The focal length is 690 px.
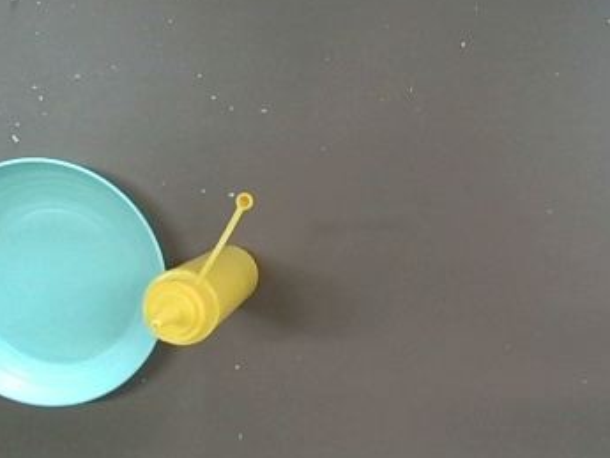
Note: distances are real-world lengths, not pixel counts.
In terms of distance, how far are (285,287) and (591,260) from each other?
9.75 inches

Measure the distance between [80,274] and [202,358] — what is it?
0.391ft

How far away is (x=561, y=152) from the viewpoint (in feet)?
1.730

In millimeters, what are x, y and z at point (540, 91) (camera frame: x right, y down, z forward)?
(183, -107, 526)

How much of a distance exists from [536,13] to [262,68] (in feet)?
0.707

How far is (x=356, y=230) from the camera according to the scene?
549mm

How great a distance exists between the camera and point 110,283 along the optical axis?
1.866 ft

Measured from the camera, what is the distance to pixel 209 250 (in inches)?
22.21

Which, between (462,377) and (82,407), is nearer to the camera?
(462,377)

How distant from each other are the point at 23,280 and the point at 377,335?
0.292 meters

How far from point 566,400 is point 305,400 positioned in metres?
0.218

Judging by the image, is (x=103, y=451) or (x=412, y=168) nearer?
(x=412, y=168)

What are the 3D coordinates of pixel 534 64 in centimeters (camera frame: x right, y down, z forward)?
(17.8, -12.7, 52.5)

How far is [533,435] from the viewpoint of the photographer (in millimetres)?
548

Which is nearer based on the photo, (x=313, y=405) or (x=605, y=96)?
(x=605, y=96)

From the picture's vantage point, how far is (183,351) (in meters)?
0.573

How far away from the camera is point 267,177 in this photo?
0.553 meters

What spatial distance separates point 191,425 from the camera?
1.897 feet

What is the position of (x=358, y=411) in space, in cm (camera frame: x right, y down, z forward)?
(4.4, 15.2, 56.2)

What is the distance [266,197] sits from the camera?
555 millimetres

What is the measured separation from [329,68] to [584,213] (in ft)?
0.759
